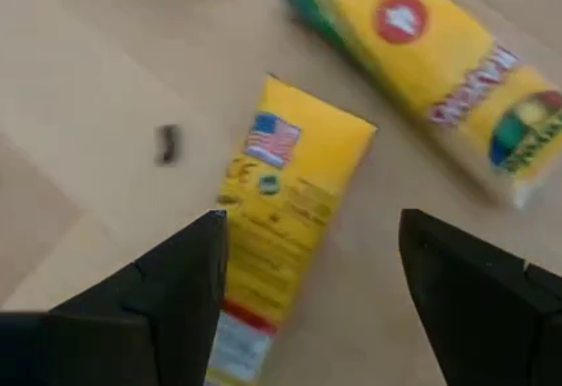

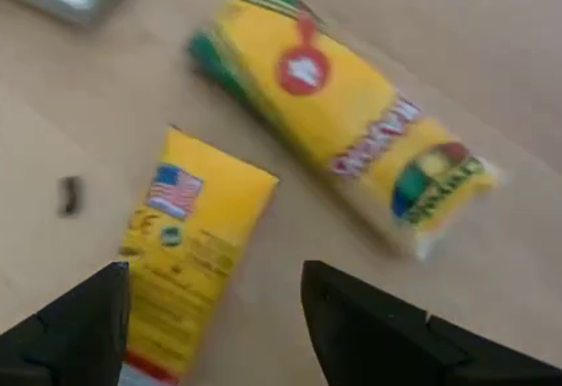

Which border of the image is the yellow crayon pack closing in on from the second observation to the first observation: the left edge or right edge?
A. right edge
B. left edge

A.

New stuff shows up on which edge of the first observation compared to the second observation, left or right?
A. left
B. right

A.

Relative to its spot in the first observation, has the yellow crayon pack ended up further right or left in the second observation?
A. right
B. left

B.

